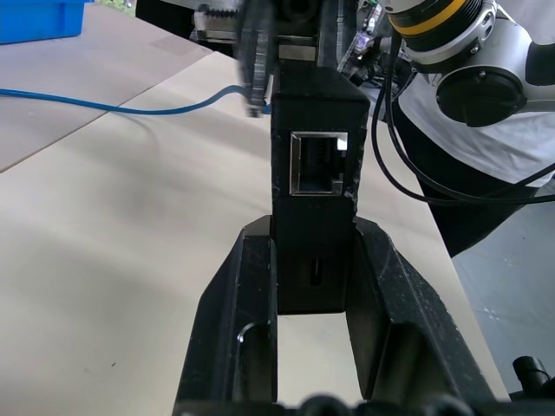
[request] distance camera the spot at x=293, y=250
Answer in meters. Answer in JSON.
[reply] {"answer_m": 0.083}
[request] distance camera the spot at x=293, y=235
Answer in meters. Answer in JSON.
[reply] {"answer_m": 0.082}
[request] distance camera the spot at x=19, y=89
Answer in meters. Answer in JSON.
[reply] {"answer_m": 0.326}
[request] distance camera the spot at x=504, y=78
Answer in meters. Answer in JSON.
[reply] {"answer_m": 0.252}
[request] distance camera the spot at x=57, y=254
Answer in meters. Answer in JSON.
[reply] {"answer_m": 0.202}
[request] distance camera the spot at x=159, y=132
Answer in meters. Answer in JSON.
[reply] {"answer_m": 0.355}
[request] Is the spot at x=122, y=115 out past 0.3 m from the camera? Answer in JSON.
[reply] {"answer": true}
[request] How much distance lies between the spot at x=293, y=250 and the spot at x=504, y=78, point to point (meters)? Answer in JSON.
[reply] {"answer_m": 0.260}
